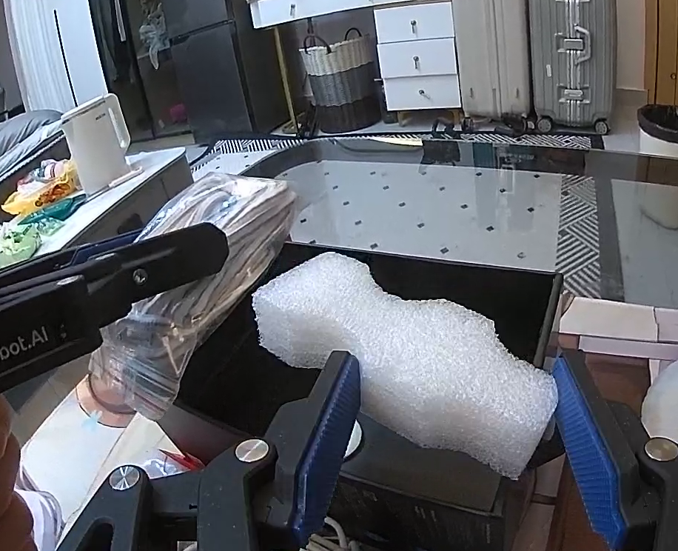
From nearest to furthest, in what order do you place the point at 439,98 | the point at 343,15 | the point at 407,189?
the point at 407,189, the point at 439,98, the point at 343,15

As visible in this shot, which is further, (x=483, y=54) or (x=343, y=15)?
(x=343, y=15)

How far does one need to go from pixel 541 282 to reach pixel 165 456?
8.75 inches

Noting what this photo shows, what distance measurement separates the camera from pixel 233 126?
227.3 centimetres

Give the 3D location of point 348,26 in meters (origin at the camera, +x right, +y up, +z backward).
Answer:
(-0.013, 1.253, -2.074)

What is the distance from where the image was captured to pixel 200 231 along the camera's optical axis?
15.5cm

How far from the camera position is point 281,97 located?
2.277 metres

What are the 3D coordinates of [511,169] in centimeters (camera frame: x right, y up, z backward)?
(18.5, 11.6, -46.1)

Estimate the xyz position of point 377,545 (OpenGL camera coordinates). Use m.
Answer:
(0.009, -0.113, -0.167)

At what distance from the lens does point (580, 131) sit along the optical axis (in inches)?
60.55

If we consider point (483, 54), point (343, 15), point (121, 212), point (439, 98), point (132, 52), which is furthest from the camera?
point (132, 52)

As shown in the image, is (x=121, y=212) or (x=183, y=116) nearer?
(x=121, y=212)

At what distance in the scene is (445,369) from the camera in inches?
4.34

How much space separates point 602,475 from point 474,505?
0.062 metres

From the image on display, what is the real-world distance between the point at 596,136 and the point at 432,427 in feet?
5.806

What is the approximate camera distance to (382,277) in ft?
0.753

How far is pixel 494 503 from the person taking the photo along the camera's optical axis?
10.8 cm

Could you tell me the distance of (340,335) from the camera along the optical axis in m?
0.128

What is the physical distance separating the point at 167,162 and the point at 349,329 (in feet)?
3.554

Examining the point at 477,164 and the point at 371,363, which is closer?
the point at 371,363

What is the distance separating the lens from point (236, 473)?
74 mm

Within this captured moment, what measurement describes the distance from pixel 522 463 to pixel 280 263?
18.9 cm

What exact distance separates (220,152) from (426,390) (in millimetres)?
2315
